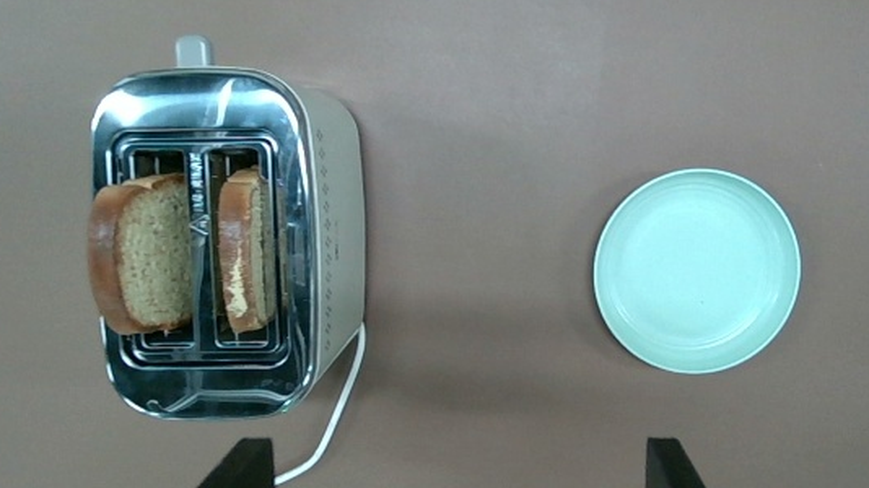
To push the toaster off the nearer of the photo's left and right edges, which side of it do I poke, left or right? right
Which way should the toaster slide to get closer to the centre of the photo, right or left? right
